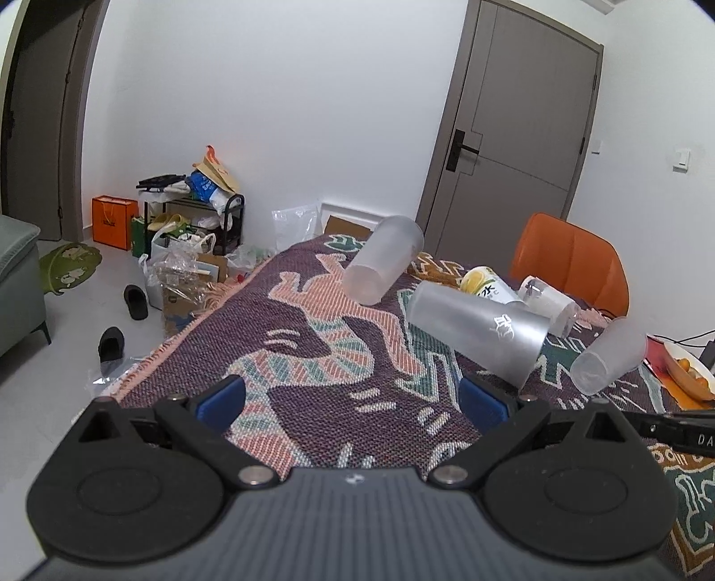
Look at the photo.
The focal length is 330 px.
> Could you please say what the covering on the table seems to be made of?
It seems to be made of patterned woven fabric.
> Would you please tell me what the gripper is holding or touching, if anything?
Nothing
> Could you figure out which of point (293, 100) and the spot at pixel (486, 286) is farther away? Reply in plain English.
Point (293, 100), it's more distant.
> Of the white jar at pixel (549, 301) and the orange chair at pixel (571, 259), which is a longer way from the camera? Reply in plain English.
The orange chair is further.
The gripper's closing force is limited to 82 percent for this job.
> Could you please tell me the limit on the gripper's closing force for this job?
The closing force is limited to 82 percent.
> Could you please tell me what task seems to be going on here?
Handling containers on a table
